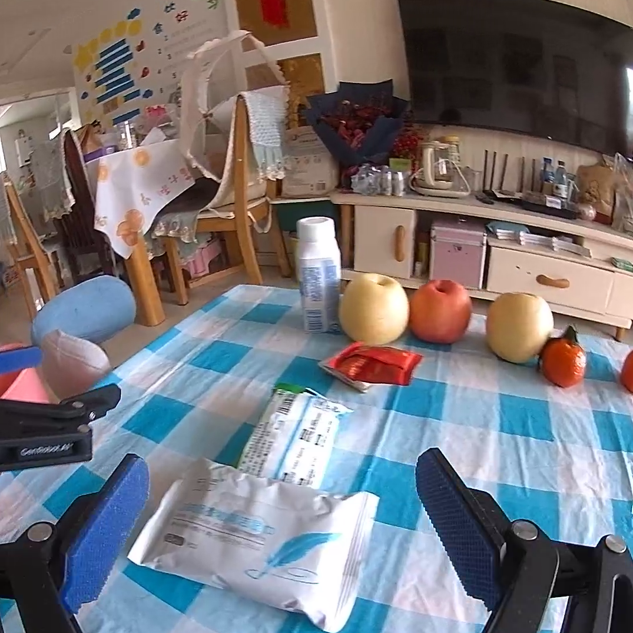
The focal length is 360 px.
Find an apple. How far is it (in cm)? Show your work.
Location: (373, 306)
Edges: (339, 304), (408, 314)
Size in pixels = √((408 - 339)² + (314 - 304)²) = 70 px
True size ≈ 7.6 cm
Depth = focal length · true size / size in pixels = 360 · 7.6 / 70 = 39.1 cm
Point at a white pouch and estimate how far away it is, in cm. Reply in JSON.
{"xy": [275, 543], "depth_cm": 19.5}
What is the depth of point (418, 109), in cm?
118.6
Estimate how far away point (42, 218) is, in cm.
149.6
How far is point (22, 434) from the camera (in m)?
0.143
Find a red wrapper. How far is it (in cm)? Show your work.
Location: (360, 362)
Edges: (332, 358), (413, 370)
Size in pixels = √((413 - 332)² + (370 - 358)²) = 82 px
True size ≈ 7.9 cm
Depth = focal length · true size / size in pixels = 360 · 7.9 / 82 = 34.7 cm
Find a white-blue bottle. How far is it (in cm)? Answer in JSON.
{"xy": [317, 250], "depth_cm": 38.4}
